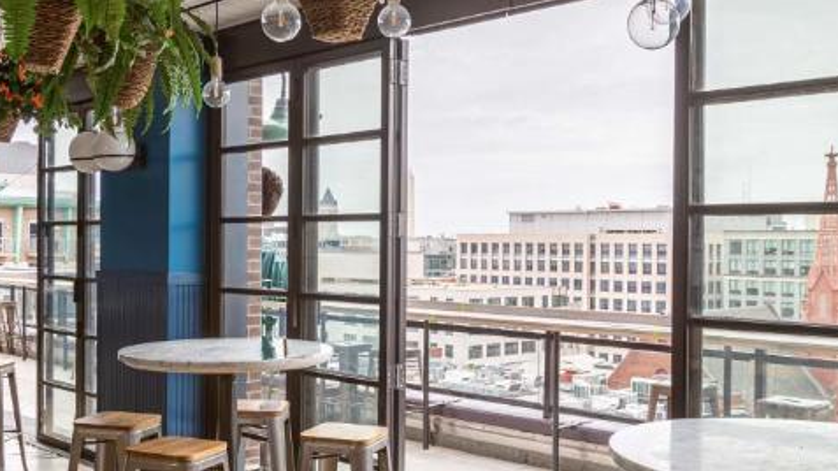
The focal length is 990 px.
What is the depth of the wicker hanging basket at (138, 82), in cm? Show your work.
Edges: (151, 51), (123, 113)
True size ≈ 17.9 cm
Apparent size = √((151 - 123)² + (113 - 51)²) = 68 px
Distance from the camera = focal length × true size / apparent size = 990 × 17.9 / 68 = 260.6 cm
